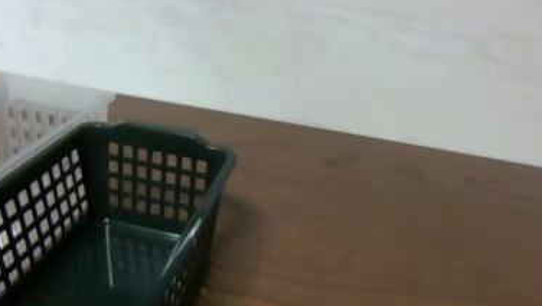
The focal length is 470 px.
In this photo, of the spot at pixel 231,41 and the spot at pixel 198,303, the one closer to the camera is the spot at pixel 198,303.
The z-distance from the camera to the spot at pixel 425,75 is 569mm.
The Euclidean distance from the spot at pixel 198,289 to the spot at pixel 198,303 measures 12mm.
The spot at pixel 487,137 lies at roughly 592mm from the camera.
From the spot at pixel 231,41 to the spot at pixel 425,75 it is 241mm.
